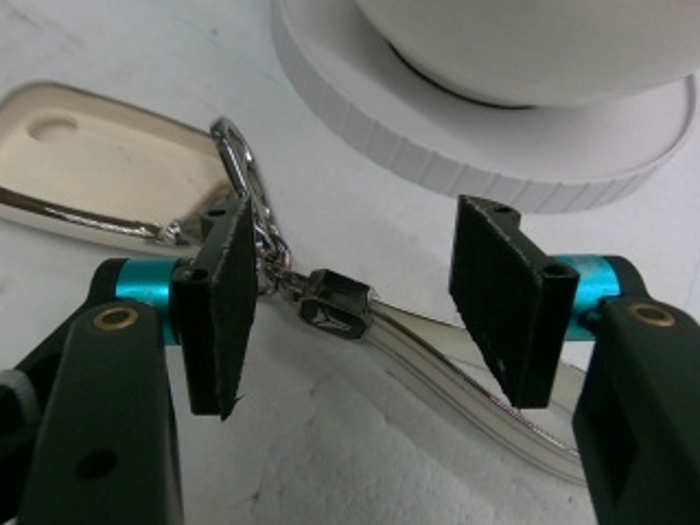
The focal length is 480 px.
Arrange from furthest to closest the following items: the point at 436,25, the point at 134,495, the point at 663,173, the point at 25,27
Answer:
1. the point at 663,173
2. the point at 25,27
3. the point at 436,25
4. the point at 134,495

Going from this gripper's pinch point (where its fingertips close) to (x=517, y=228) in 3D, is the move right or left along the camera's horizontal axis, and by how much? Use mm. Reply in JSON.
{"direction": "right", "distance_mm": 30}

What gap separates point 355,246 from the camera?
138 millimetres

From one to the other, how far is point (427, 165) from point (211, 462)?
0.104 meters

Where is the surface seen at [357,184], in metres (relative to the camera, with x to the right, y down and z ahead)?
(0.002, -0.024, 0.149)

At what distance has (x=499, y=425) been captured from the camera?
0.366 feet

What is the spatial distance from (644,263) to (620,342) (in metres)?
0.107

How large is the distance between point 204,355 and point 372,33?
0.457ft

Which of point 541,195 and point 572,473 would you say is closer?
point 572,473

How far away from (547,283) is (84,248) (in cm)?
10.7

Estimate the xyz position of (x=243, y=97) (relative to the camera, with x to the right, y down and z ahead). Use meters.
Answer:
(-0.035, -0.055, 0.155)

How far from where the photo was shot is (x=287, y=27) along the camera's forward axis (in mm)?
163

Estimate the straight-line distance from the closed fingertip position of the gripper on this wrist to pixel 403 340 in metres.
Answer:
0.017

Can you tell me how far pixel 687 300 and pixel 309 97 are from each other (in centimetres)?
13.6

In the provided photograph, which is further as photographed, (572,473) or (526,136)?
(526,136)

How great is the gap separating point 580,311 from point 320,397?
59 mm

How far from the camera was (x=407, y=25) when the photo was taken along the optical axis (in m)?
0.130

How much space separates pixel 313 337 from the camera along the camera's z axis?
119mm

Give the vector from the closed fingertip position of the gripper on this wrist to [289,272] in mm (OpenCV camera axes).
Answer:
(-16, -4, 3)

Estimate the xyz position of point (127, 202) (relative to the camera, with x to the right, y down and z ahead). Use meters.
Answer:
(-0.058, -0.016, 0.120)

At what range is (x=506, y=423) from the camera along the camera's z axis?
0.366 feet

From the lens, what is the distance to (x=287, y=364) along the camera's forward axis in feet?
0.373

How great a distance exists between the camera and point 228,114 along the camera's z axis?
150 mm

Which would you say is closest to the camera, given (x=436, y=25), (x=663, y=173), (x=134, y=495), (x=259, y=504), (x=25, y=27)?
(x=134, y=495)

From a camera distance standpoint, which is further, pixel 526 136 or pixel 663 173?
pixel 663 173

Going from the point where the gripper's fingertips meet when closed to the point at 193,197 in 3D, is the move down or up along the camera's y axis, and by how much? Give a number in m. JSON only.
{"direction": "up", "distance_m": 0.024}

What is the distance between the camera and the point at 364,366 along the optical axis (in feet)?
0.386
